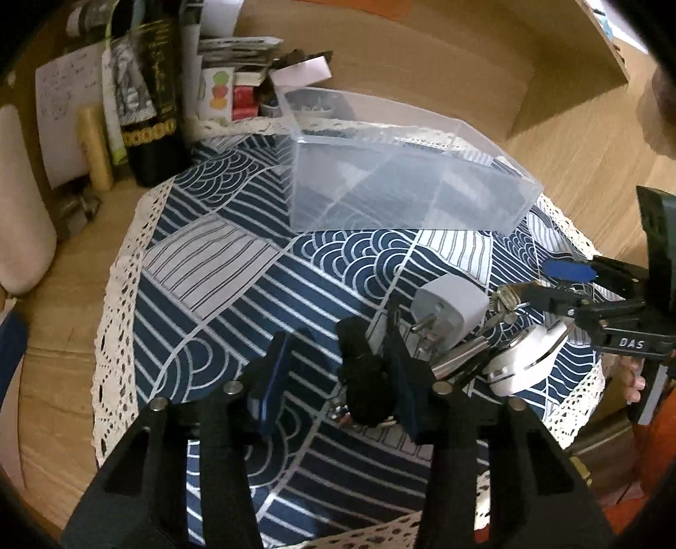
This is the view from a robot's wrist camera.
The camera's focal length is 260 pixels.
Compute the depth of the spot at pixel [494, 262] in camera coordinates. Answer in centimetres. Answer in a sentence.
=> The camera is 21.4 cm from the spot at pixel [494, 262].
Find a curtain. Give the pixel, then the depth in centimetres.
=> No curtain in view, so I can't say.
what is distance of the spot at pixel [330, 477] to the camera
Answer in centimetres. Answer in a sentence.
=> Its depth is about 8.8 cm.
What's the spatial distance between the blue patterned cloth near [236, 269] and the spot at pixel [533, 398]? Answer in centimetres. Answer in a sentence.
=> I get 22.0 cm.
